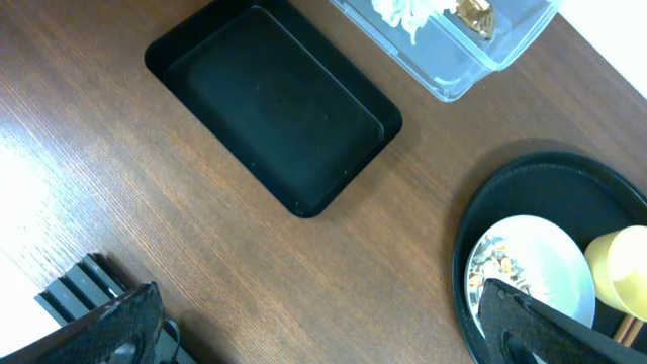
Aligning the TCP with the black tray at column 279, row 95 requires a shift to the left.
Measured along the approach axis, the fingertips are short of the black tray at column 279, row 95 by 356 millimetres.
